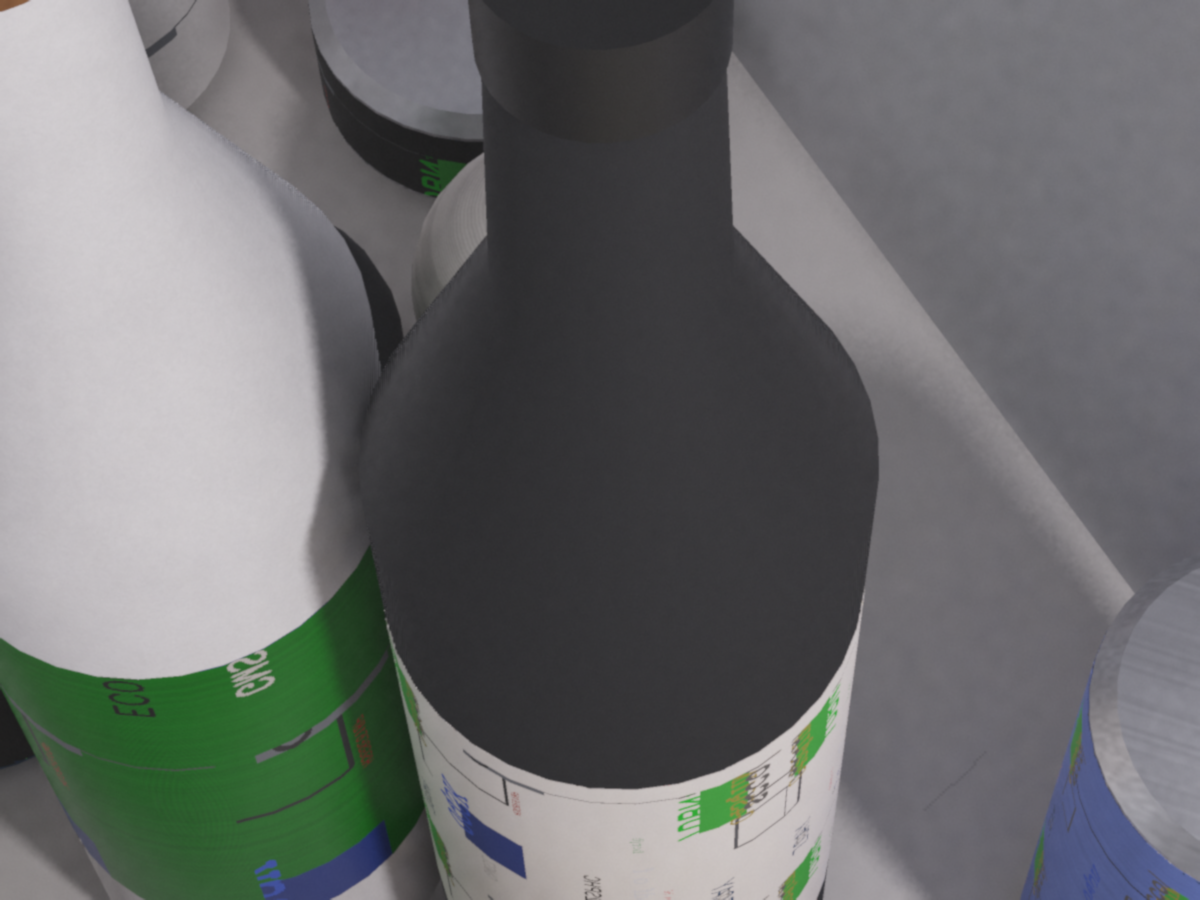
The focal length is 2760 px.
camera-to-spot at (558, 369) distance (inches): 13.9
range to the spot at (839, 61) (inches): 24.0
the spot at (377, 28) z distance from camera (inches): 24.9
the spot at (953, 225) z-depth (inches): 23.4
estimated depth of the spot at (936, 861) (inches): 22.3
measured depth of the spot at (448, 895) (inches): 20.4
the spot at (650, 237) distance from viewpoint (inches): 12.9
